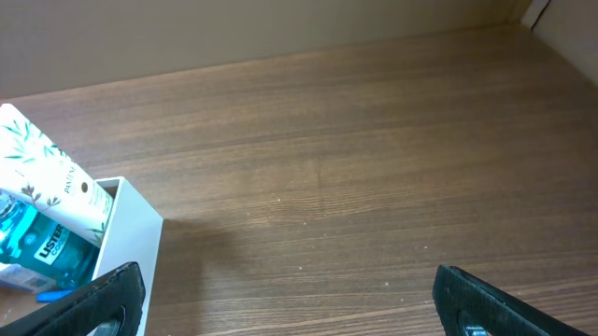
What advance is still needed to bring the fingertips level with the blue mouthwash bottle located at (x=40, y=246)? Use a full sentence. Along the tool axis, the blue mouthwash bottle located at (x=40, y=246) sits beyond the tool tip by 6.2 inches.
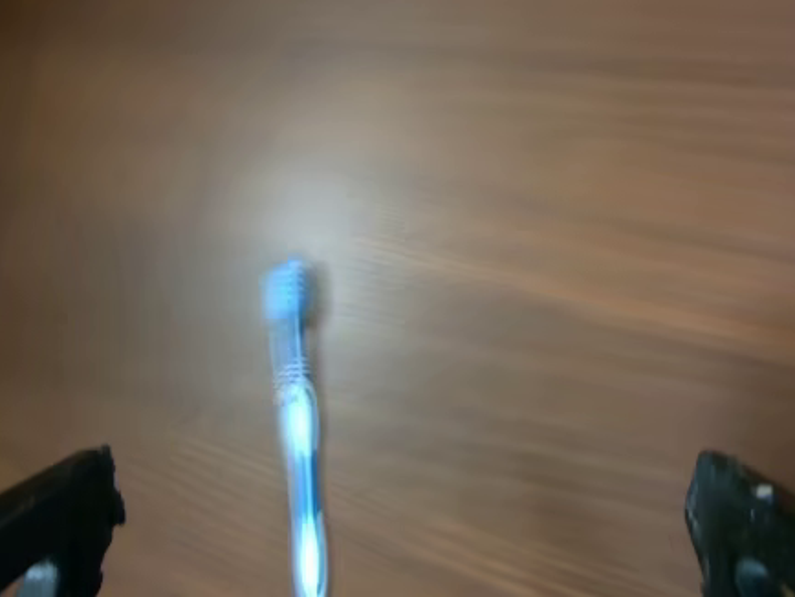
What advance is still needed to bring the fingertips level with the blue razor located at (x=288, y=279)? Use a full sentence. Along the tool axis, the blue razor located at (x=288, y=279) sits beyond the tool tip by 9.2 inches.
